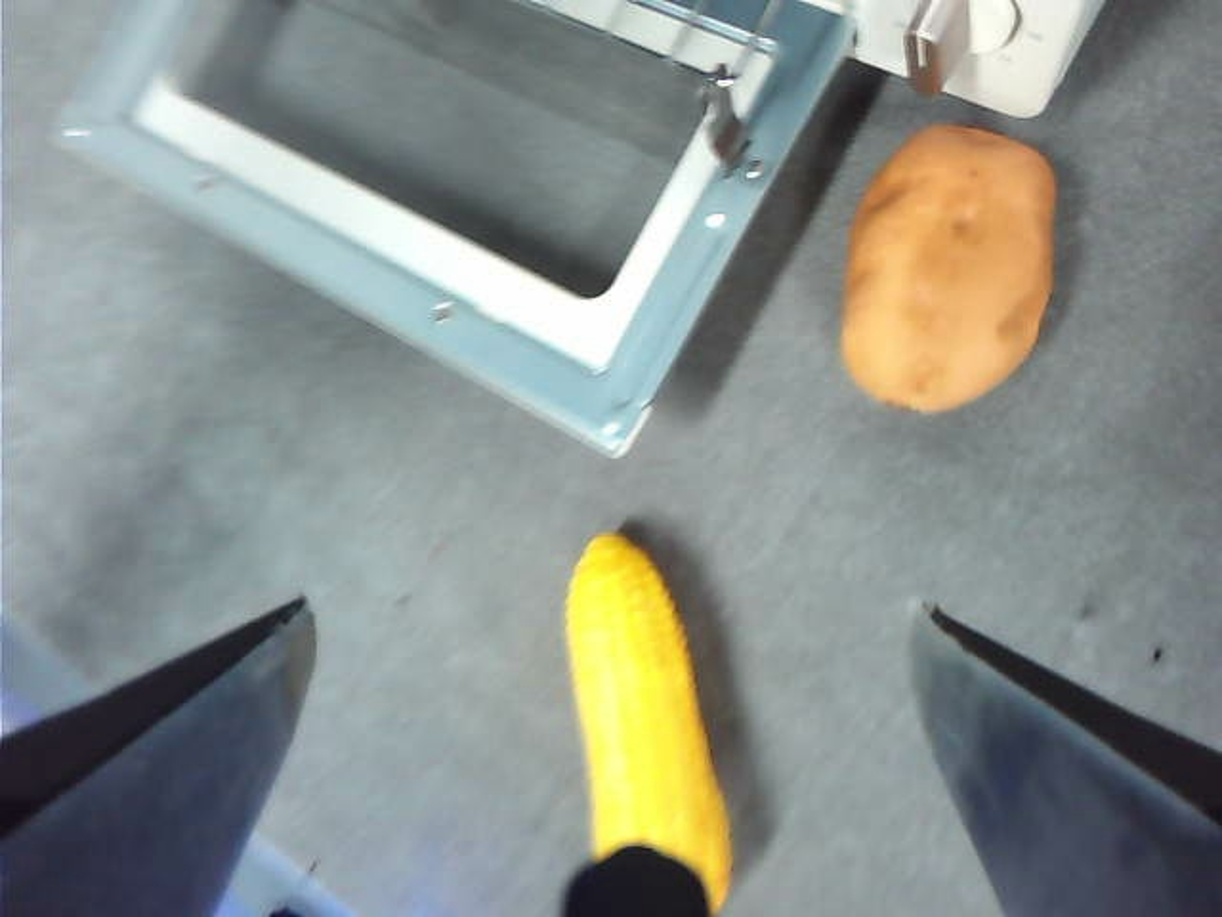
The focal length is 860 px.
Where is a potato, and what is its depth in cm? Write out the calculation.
Position in the image: (948, 285)
Endpoints: (934, 411), (965, 128)
Apparent size = sqrt((965 - 934)^2 + (411 - 128)^2) = 285 px
True size ≈ 8.8 cm
Depth = focal length * true size / apparent size = 860 * 8.8 / 285 = 26.6 cm
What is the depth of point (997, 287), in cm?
25.5
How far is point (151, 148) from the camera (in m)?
0.36
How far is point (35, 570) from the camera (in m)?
0.41
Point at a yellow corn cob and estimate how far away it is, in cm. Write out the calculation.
Position in the image: (655, 793)
Endpoints: (583, 732), (700, 717)
Apparent size = sqrt((700 - 583)^2 + (732 - 717)^2) = 118 px
True size ≈ 4.1 cm
Depth = focal length * true size / apparent size = 860 * 4.1 / 118 = 29.9 cm
